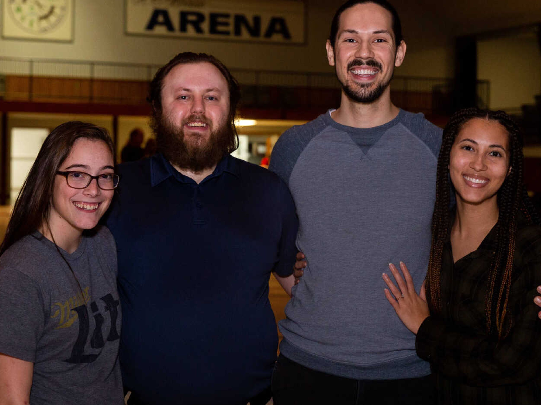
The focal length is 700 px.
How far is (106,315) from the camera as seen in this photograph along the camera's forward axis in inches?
85.1

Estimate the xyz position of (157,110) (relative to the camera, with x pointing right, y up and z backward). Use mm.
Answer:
(-419, 344, -2611)

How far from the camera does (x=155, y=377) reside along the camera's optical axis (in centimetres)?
230

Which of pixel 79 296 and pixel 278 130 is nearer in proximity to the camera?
pixel 79 296

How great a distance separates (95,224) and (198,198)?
1.29ft

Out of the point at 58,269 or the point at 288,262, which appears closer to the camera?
the point at 58,269

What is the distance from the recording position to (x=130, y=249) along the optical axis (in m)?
2.31

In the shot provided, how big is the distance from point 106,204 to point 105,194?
3 cm

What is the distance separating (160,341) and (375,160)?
0.95 m

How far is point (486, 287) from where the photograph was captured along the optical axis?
7.28ft

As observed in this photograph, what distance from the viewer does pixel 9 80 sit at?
879 inches

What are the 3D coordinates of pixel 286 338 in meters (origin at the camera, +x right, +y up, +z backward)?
(0.06, -0.49, -2.50)

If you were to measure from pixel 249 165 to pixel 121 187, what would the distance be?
0.47 metres

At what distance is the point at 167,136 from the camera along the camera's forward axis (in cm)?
248

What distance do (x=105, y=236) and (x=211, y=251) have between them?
0.34 m

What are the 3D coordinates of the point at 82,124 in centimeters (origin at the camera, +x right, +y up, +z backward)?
(-57, 24, -214)

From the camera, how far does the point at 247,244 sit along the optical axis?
237cm

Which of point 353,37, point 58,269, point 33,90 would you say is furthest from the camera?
point 33,90

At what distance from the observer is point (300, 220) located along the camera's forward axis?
253 centimetres

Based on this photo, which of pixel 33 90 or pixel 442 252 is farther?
pixel 33 90

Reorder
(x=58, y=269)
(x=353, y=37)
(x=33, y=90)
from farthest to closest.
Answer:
(x=33, y=90)
(x=353, y=37)
(x=58, y=269)

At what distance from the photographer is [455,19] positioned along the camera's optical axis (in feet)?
87.1

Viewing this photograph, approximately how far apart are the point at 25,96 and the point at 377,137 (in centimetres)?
2188
